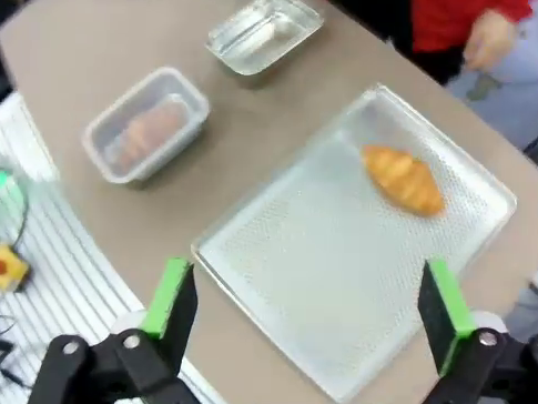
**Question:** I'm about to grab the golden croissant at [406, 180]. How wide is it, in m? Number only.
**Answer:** 0.071

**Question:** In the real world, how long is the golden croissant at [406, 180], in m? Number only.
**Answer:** 0.141

